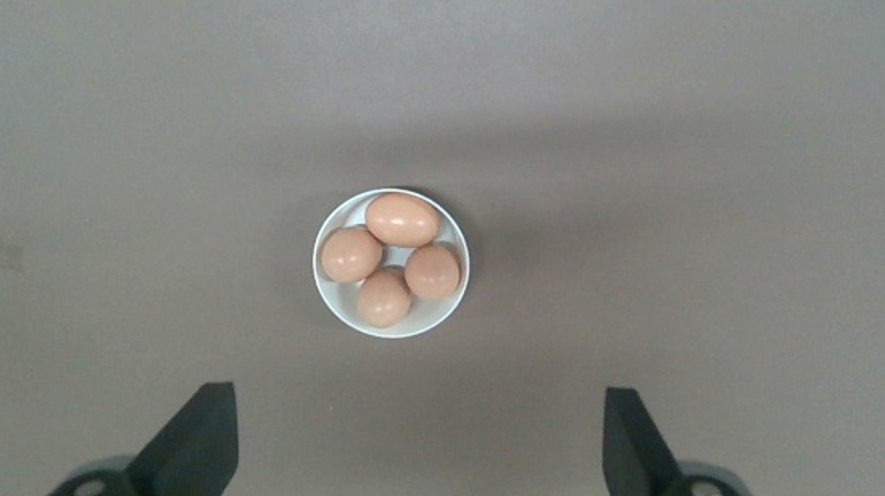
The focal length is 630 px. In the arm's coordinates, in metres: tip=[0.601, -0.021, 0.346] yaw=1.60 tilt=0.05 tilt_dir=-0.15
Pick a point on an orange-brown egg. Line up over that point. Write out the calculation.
Orange-brown egg: at (434, 272)
Spot straight below the gripper: (454, 178)
Gap right in the picture ≈ -0.015 m
Gap up in the picture ≈ -0.064 m
Picture right, in the arm's axes = (cos(yaw), sin(yaw)) = (cos(1.60), sin(1.60)) = (-0.029, 1.000)
Picture up, in the arm's axes = (-sin(yaw), cos(yaw)) = (-1.000, -0.029)
Move = gap right × picture right + gap up × picture up = -0.015 × (-0.029, 1.000) + (-0.064) × (-1.000, -0.029) = (0.064, -0.013) m
Target = tip + move = (0.601, -0.021) + (0.064, -0.013) = (0.665, -0.034) m
Distance to move = √(0.064² + (-0.013)²) = 0.065 m
Lined up before moving (within 0.02 m)? 0.065 ≥ 0.02, so no
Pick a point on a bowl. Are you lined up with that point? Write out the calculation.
Bowl: at (426, 316)
Spot straight below the gripper: (454, 178)
Gap right in the picture ≈ -0.023 m
Gap up in the picture ≈ -0.101 m
Picture right, in the arm's axes = (cos(yaw), sin(yaw)) = (cos(1.60), sin(1.60)) = (-0.029, 1.000)
Picture up, in the arm's axes = (-sin(yaw), cos(yaw)) = (-1.000, -0.029)
Move = gap right × picture right + gap up × picture up = -0.023 × (-0.029, 1.000) + (-0.101) × (-1.000, -0.029) = (0.102, -0.020) m
Target = tip + move = (0.601, -0.021) + (0.102, -0.020) = (0.703, -0.041) m
Distance to move = √(0.102² + (-0.020)²) = 0.104 m
Lined up (within 0.02 m)? 0.104 ≥ 0.02, so no
